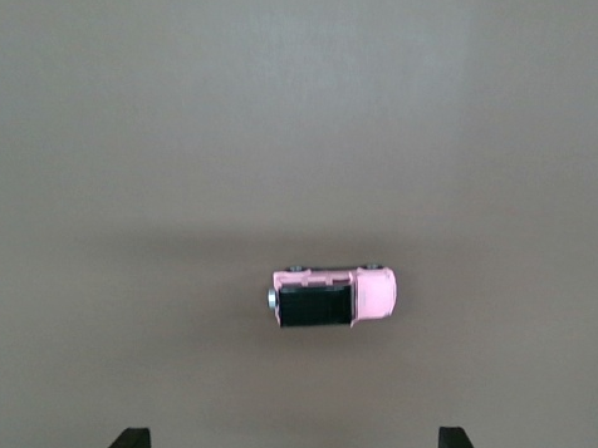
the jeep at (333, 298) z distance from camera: 46.9 cm
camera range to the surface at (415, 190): 49.7 cm
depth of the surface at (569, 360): 53.2 cm
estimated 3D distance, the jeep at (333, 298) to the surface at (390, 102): 20.0 cm
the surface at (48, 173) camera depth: 49.3 cm
